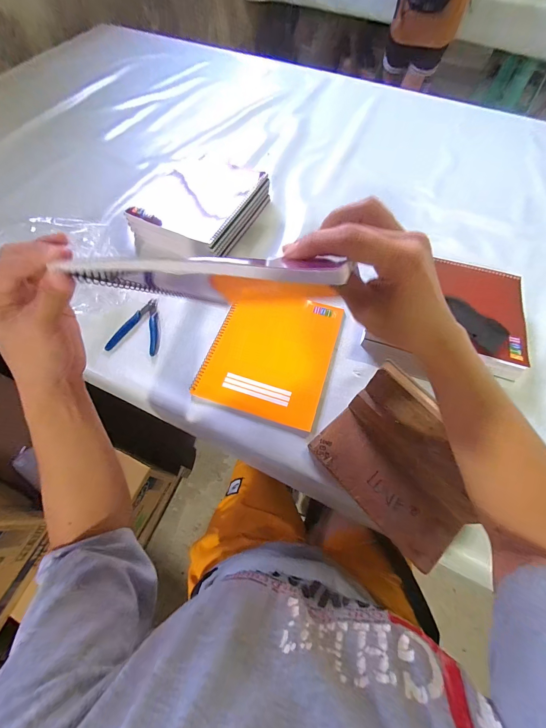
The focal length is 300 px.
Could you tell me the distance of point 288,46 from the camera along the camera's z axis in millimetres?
1922

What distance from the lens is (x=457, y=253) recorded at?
657 millimetres

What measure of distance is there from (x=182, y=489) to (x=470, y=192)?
1280 mm

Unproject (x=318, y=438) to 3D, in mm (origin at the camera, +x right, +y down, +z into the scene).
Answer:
(67, 110, 435)

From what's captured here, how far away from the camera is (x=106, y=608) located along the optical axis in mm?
233

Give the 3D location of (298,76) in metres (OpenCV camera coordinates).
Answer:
(0.085, -0.968, 1.001)

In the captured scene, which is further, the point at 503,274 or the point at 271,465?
the point at 503,274

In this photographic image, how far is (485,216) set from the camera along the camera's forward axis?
68.5cm

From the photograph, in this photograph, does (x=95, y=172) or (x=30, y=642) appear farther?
(x=95, y=172)

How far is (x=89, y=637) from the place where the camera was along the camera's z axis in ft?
0.689

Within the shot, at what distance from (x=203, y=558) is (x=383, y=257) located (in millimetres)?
537

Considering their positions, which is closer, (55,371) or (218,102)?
(55,371)

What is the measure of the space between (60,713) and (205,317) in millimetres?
469

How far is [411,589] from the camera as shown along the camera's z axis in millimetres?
492

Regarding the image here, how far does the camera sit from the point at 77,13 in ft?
3.716

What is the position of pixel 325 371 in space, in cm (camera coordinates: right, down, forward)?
(8.8, 1.3, 49.4)

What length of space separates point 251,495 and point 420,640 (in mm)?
367

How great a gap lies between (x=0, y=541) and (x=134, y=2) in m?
1.997

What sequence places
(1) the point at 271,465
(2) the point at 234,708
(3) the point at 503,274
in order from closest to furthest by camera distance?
(2) the point at 234,708 < (1) the point at 271,465 < (3) the point at 503,274

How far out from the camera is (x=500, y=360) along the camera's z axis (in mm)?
464

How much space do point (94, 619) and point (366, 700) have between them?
19.4 cm

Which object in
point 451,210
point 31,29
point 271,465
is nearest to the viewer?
point 271,465

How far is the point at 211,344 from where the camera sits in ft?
1.702
